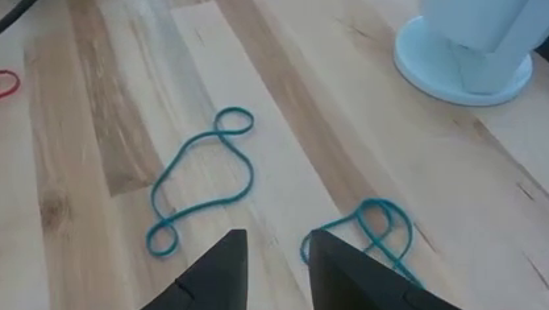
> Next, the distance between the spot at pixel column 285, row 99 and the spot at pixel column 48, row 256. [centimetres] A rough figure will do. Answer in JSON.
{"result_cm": 19}
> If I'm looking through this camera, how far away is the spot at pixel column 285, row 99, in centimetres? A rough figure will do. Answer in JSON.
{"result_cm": 33}
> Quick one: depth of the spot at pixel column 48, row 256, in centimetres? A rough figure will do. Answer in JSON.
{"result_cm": 24}
